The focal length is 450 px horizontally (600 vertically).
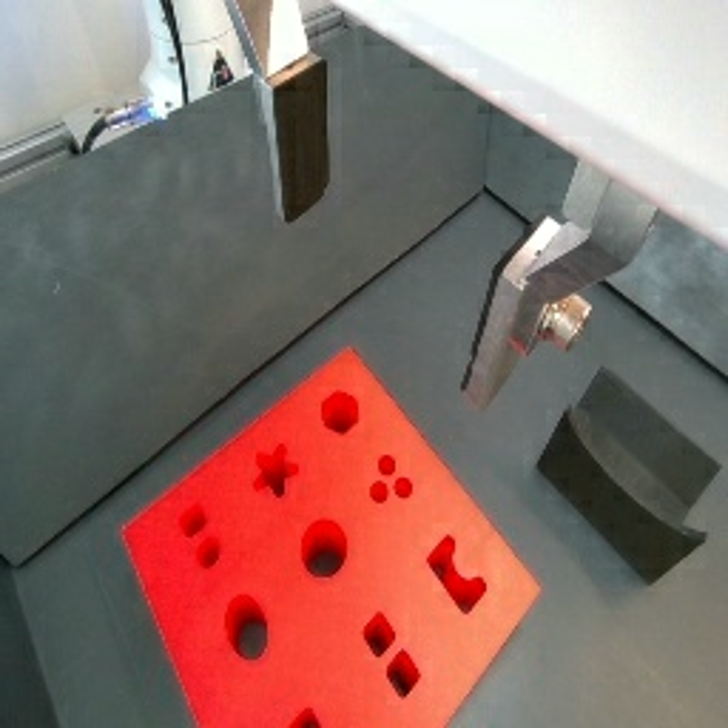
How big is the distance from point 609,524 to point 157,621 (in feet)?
1.228

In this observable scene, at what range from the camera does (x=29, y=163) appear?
712 mm

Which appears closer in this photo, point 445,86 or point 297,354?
point 297,354

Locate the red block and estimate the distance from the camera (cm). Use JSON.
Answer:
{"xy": [328, 547], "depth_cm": 37.2}

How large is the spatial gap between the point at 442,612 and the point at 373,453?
0.357 ft

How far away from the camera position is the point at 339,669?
0.988 ft

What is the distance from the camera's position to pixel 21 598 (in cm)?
36.3

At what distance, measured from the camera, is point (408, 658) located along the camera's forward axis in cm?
31.0

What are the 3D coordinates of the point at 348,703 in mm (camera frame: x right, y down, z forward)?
(-5, 167, 291)

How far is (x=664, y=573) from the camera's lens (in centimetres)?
36.5

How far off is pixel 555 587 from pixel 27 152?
0.866m

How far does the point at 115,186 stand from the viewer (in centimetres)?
40.0

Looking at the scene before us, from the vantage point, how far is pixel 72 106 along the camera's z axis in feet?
2.467

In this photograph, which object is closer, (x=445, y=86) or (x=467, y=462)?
(x=467, y=462)

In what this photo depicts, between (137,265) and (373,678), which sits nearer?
(373,678)

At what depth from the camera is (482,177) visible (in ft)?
2.111

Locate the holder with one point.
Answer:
(627, 473)

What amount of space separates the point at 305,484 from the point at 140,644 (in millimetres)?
160

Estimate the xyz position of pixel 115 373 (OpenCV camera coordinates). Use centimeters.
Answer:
(-21.9, 0.5, 40.3)
